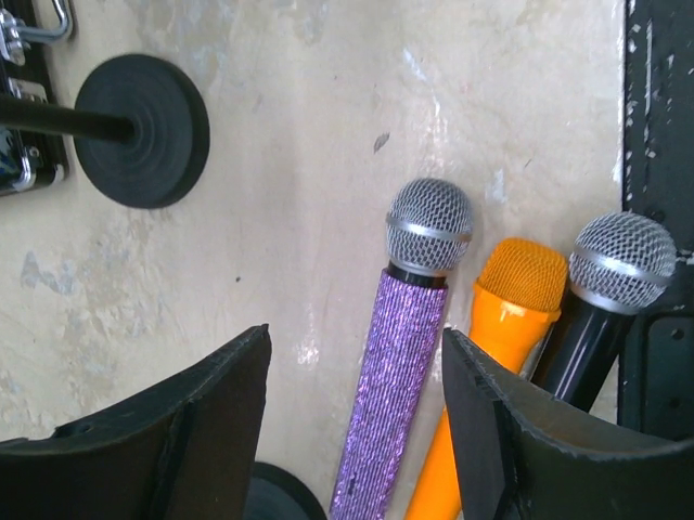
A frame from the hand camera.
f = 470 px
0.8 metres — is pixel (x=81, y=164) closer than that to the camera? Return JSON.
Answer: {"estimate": true}
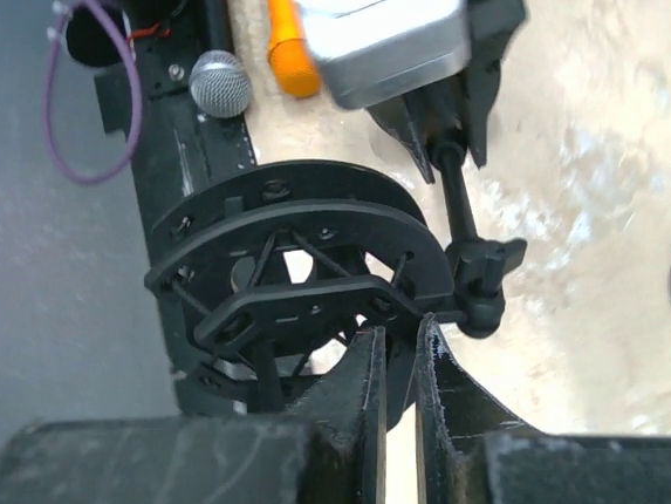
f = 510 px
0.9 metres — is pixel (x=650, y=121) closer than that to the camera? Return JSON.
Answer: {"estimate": true}
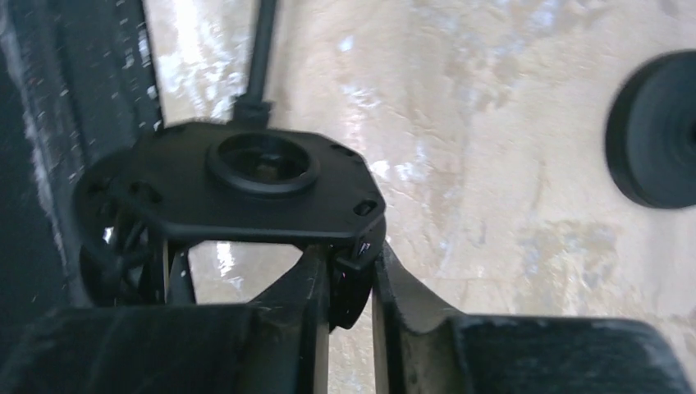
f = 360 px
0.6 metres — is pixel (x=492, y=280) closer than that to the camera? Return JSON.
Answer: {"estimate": true}
